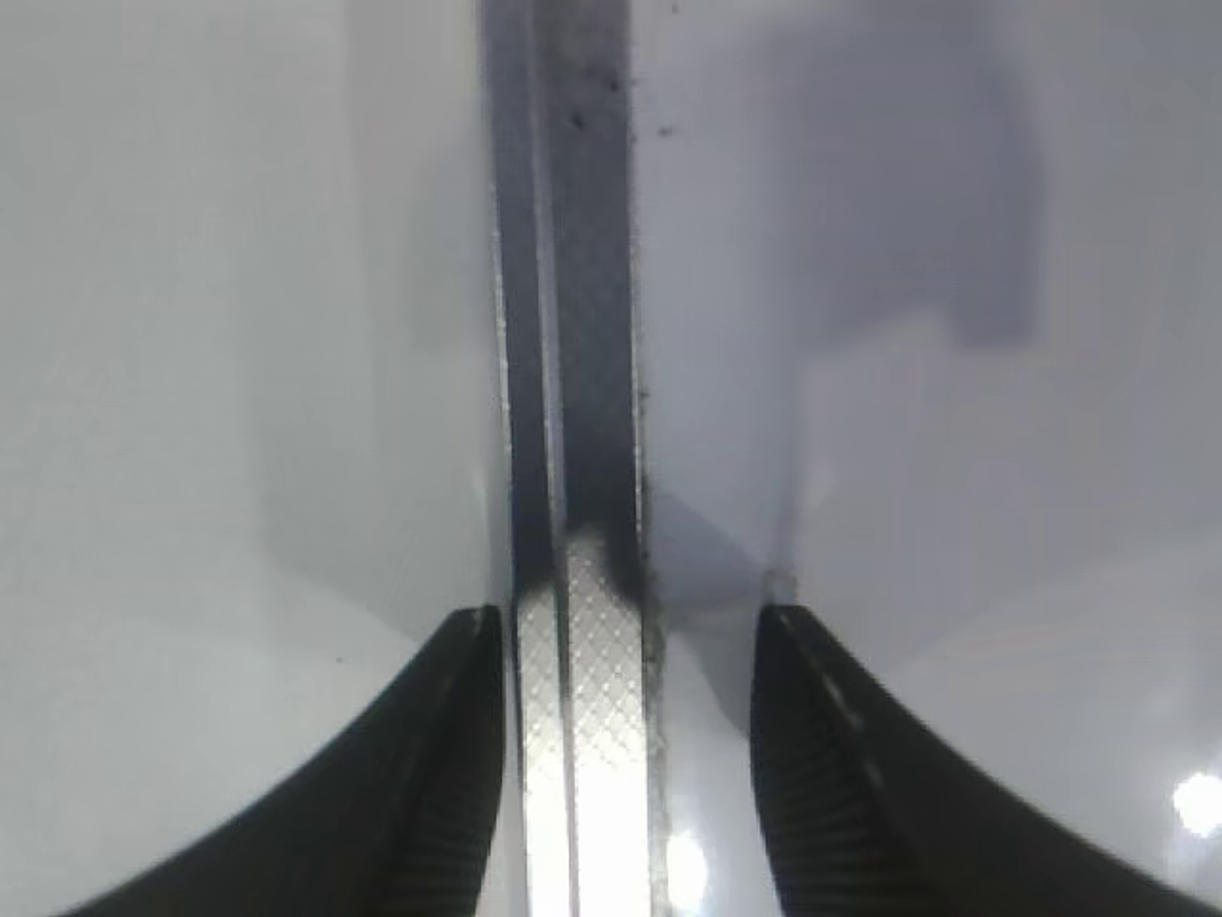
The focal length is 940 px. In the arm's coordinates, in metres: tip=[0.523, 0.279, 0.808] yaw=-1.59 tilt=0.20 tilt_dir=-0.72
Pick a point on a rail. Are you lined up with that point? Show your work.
Rail: at (581, 765)
Spot straight below the gripper: (628, 674)
Gap right in the image ≈ -0.007 m
Gap up in the image ≈ -0.011 m
Image right, in the arm's axes = (cos(yaw), sin(yaw)) = (cos(-1.59), sin(-1.59)) = (-0.019, -1.000)
Image up, in the arm's axes = (-sin(yaw), cos(yaw)) = (1.000, -0.019)
Move = gap right · image right + gap up · image up = -0.007 · (-0.019, -1.000) + (-0.011) · (1.000, -0.019) = (-0.011, 0.007) m
Target = tip + move = (0.523, 0.279) + (-0.011, 0.007) = (0.512, 0.286) m
Length of the move = √((-0.011)² + 0.007²) = 0.013 m
Lined up (within 0.02 m)? 0.013 < 0.02, so yes
